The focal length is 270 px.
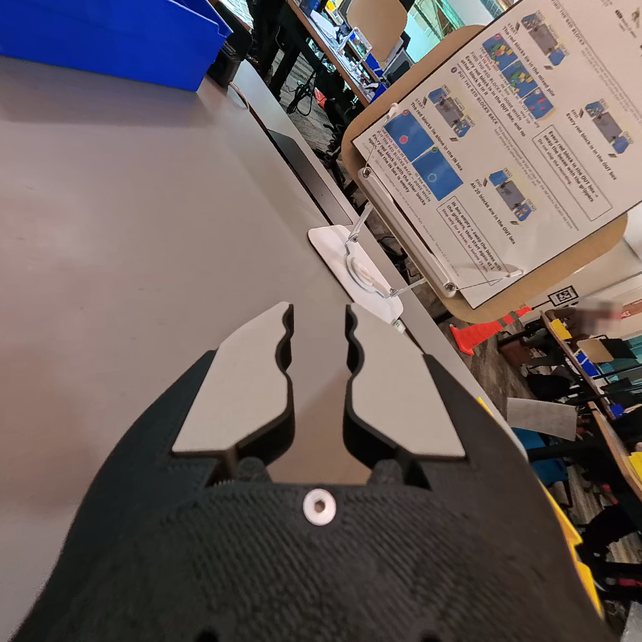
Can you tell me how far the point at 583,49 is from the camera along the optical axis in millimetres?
325

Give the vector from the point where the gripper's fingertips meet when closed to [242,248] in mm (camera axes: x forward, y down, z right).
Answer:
(194, -84, -99)

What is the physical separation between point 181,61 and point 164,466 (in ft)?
1.755

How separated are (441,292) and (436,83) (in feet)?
0.878

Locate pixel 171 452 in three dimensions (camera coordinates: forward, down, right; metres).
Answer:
(0.063, 0.031, -0.035)

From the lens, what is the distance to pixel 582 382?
3.660 m

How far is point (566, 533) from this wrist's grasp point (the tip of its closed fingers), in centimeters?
44.4

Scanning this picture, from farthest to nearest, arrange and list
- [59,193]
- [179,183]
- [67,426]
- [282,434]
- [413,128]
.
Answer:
1. [413,128]
2. [179,183]
3. [59,193]
4. [67,426]
5. [282,434]

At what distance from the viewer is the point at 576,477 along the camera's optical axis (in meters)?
3.272

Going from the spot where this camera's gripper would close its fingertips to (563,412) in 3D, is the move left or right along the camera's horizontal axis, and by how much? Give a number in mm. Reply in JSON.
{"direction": "right", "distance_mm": 1875}

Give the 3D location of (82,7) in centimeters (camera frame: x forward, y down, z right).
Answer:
(25.6, -29.7, -22.7)

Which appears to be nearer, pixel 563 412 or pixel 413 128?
pixel 413 128

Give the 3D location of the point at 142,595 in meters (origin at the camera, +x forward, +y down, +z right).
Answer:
(0.040, 0.041, -0.027)

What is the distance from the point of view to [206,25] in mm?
359

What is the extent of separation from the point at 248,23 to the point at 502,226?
0.710 meters

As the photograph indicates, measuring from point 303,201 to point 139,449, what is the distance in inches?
20.67

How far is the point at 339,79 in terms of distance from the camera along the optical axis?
5.476 feet

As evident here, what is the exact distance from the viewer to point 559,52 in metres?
0.327

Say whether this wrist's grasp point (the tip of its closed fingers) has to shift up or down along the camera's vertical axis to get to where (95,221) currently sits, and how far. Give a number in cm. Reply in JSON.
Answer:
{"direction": "up", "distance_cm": 7.9}

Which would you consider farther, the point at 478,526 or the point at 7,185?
the point at 7,185

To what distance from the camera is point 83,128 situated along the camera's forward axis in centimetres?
27.0

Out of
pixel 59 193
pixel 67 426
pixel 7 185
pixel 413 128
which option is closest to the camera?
pixel 67 426

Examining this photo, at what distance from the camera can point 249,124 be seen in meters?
0.530

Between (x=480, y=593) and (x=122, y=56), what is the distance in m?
0.521

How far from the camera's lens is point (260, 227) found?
15.23 inches

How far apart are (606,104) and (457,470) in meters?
0.506

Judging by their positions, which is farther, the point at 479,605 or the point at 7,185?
the point at 7,185
